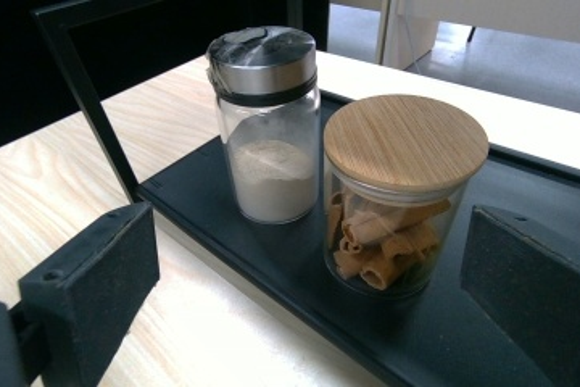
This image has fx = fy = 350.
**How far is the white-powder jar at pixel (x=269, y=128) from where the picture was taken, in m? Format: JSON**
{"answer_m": 0.174}

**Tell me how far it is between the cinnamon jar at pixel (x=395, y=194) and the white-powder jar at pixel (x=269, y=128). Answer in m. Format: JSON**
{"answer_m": 0.073}

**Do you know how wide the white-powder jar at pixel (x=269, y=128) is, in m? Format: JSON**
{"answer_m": 0.054}

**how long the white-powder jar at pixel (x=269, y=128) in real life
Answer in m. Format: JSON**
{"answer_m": 0.111}

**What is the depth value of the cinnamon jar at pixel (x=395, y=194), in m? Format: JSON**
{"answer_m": 0.128}

